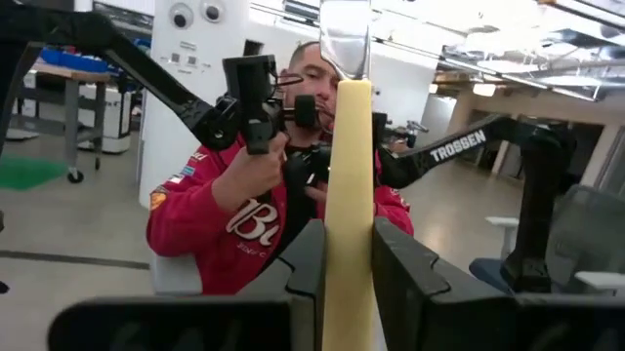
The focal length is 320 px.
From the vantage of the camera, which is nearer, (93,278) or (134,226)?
(93,278)

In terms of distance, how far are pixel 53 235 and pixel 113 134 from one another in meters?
2.247

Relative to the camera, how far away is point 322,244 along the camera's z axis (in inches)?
3.37

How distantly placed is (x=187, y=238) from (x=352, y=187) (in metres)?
0.634

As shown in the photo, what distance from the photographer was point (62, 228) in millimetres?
2234

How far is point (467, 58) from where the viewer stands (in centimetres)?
517.0

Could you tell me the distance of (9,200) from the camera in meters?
2.435

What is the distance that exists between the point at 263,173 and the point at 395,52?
521.3 centimetres

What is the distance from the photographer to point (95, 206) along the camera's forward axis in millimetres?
2665

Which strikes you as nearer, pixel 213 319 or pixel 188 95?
pixel 213 319

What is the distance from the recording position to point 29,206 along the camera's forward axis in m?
2.423

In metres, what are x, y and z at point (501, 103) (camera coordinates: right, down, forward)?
(3.274, -1.286, 5.463)

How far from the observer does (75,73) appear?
291.3cm

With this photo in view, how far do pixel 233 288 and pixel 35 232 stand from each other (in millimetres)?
2154

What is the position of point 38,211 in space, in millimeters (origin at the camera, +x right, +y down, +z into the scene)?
(-2092, 254, 2390)

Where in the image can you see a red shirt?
(225,219)

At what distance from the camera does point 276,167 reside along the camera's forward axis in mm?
552

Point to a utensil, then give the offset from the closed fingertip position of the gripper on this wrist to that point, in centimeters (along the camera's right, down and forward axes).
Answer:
(348, 146), offset (0.2, -2.9, 0.1)

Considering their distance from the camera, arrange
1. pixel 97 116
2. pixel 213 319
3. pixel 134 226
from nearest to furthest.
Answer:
pixel 213 319 < pixel 134 226 < pixel 97 116
